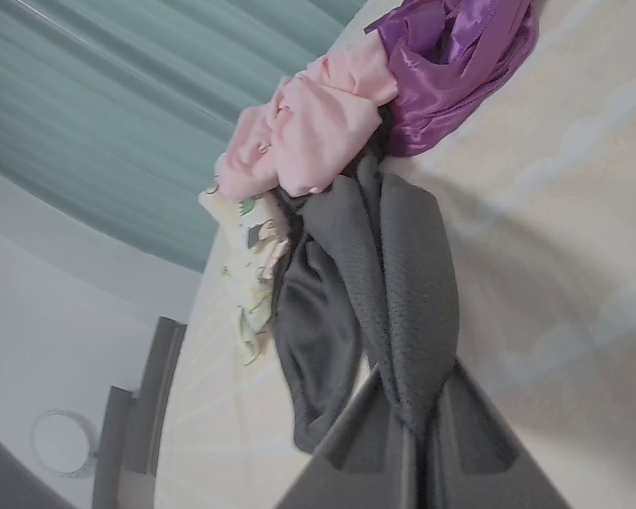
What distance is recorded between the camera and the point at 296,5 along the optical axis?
1.15 meters

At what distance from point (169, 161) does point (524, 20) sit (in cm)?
217.5

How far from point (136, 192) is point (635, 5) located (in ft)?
8.65

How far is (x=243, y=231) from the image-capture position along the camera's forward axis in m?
0.33

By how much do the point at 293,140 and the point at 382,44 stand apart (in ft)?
0.37

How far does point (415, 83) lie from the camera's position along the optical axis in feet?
0.59

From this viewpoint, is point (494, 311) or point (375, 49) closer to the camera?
point (494, 311)

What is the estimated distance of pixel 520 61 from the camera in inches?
5.56

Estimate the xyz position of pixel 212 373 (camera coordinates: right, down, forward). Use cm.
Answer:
(-20.4, 22.5, 60.8)

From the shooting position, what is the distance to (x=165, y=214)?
2394 millimetres

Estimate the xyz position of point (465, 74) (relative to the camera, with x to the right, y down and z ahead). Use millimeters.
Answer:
(87, -110, 157)

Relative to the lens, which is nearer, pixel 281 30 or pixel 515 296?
pixel 515 296

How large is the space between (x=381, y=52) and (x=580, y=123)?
0.17m

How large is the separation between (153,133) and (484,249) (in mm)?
2105

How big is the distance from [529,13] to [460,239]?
0.524ft

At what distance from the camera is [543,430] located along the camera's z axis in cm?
8.9

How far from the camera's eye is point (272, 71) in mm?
1429

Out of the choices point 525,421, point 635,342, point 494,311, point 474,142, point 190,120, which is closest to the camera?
point 635,342

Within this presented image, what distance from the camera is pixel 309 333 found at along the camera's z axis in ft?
0.79

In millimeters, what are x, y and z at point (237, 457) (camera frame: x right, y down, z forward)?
(-105, 240, 363)

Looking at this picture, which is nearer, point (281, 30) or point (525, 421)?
point (525, 421)

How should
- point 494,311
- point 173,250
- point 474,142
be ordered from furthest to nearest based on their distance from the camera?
1. point 173,250
2. point 474,142
3. point 494,311

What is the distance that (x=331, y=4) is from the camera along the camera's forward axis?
1132 mm
